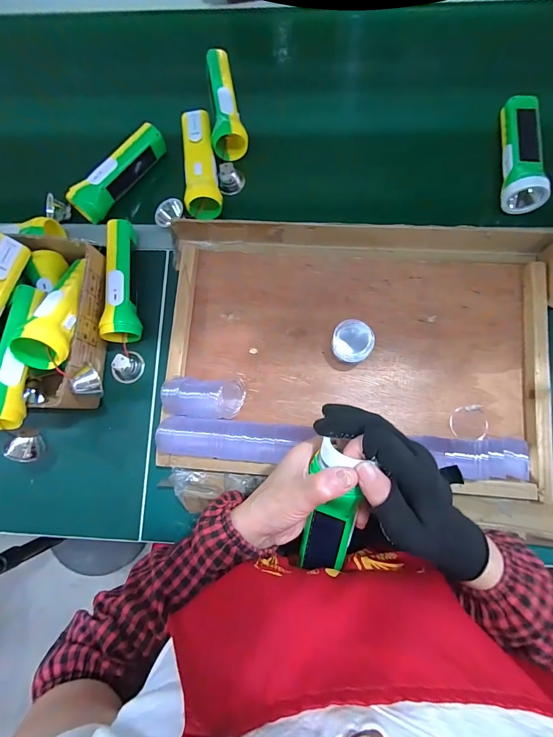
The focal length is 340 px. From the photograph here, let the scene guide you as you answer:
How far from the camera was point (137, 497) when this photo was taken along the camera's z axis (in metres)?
0.442

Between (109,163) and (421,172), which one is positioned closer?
(109,163)

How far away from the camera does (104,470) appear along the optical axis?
45.8cm

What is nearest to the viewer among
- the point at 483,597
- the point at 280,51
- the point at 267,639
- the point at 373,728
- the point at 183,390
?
the point at 373,728

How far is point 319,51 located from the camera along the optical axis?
34.56 inches

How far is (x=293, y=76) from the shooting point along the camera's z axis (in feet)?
3.027

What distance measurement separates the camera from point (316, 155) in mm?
1012

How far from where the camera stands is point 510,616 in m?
0.262

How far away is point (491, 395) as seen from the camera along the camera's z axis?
0.432m

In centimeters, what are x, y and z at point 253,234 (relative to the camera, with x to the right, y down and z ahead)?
(-3.1, -18.0, 45.4)

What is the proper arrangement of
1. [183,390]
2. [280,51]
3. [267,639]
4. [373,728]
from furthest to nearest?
[280,51] → [183,390] → [267,639] → [373,728]

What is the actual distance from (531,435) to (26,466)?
64.7 cm

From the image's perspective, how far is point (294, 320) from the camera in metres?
0.468

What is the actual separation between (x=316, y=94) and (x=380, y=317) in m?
0.843

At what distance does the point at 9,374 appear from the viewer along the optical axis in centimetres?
35.1

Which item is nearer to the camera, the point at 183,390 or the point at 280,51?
the point at 183,390

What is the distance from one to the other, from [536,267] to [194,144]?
503 millimetres

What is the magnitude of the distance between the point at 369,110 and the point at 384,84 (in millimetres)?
62

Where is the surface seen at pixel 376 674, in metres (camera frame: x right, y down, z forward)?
(0.055, 0.170, 0.187)

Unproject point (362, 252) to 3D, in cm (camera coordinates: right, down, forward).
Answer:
(11.8, -15.9, 46.3)

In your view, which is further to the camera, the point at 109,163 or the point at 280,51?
the point at 280,51

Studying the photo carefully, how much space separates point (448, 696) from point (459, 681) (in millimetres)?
14

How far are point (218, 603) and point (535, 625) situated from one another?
241 mm
